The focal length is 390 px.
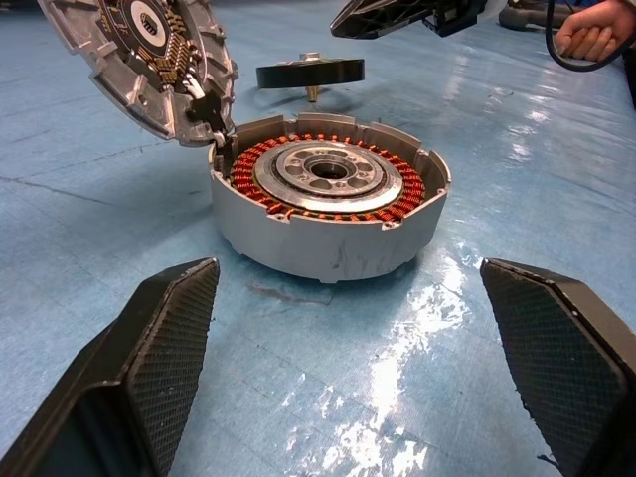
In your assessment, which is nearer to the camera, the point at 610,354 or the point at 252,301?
the point at 610,354

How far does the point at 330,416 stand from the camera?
10.4 cm

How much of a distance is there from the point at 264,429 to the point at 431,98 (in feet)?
1.071

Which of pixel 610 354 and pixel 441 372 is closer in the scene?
pixel 610 354

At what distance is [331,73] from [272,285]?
190 mm

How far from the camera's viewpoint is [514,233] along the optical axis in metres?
0.186

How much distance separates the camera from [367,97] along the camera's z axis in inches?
12.92

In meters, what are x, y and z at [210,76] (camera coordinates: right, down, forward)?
(-0.045, -0.069, 0.160)

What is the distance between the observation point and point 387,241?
12.7cm

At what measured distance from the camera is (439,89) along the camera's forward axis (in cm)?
37.4

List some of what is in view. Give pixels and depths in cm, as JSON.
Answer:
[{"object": "motor housing", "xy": [328, 208], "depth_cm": 13.6}, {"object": "lid", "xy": [139, 55], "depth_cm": 13.3}]

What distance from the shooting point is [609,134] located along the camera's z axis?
12.55 inches

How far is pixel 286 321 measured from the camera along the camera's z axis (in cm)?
12.8

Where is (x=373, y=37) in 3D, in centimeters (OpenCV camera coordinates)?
(3.8, -14.4, 26.9)

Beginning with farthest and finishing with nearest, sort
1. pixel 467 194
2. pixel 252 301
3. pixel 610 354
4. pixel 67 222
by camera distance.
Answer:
pixel 467 194
pixel 67 222
pixel 252 301
pixel 610 354

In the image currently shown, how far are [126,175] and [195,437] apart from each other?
0.449 feet

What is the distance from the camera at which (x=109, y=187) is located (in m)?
0.178

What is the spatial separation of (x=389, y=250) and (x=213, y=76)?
0.107 m
